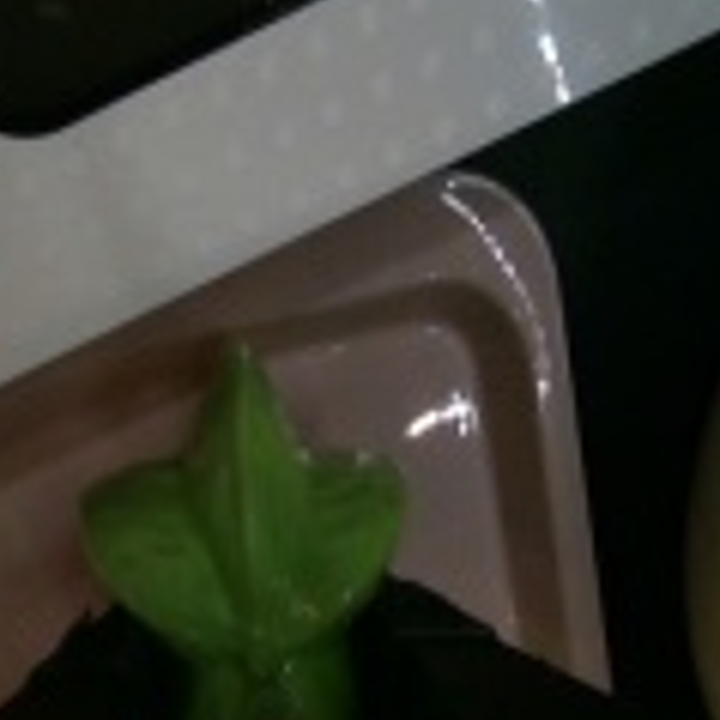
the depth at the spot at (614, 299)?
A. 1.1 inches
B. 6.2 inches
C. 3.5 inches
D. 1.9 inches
B. 6.2 inches
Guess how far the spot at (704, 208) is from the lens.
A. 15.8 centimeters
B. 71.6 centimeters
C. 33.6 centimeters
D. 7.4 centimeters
A. 15.8 centimeters
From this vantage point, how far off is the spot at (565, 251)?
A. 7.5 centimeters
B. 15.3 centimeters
B. 15.3 centimeters
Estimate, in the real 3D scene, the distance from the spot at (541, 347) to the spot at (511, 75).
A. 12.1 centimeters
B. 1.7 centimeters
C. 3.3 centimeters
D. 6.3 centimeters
C. 3.3 centimeters
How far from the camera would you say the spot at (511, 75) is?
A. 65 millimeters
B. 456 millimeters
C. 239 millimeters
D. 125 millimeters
D. 125 millimeters
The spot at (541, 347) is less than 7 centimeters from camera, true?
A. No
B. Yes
A. No
